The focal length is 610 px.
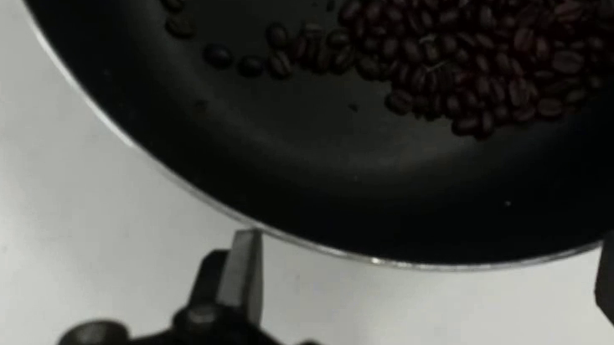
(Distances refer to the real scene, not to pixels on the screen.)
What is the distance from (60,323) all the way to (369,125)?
0.523 ft

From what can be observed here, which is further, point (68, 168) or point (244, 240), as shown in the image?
point (68, 168)

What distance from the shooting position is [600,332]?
0.28 m

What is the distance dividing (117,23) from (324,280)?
0.454 feet

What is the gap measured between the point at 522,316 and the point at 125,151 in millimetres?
192

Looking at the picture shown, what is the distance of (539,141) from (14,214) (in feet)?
0.76

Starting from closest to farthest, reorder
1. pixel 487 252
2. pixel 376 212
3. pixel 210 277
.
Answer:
pixel 210 277 → pixel 487 252 → pixel 376 212

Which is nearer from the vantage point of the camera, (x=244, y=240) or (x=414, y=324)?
(x=244, y=240)

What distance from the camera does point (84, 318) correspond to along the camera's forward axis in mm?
264

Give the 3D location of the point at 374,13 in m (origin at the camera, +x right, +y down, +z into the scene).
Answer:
(0.030, -0.070, 0.272)

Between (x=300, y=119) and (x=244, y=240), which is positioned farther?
(x=300, y=119)

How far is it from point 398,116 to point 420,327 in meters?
0.10

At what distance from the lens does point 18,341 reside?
262mm

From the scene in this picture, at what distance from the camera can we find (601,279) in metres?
0.16

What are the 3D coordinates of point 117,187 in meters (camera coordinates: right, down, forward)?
(-0.083, 0.007, 0.270)

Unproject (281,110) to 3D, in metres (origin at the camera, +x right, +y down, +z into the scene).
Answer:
(-0.011, -0.027, 0.271)

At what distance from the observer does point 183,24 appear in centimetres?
26.8

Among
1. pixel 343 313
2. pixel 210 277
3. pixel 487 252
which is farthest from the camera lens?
pixel 343 313

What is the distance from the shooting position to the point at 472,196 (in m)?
0.26

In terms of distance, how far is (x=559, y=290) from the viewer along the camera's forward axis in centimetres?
27.7

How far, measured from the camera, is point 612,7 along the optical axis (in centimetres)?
26.5

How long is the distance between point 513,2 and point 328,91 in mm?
90

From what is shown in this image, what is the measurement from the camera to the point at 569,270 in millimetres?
278
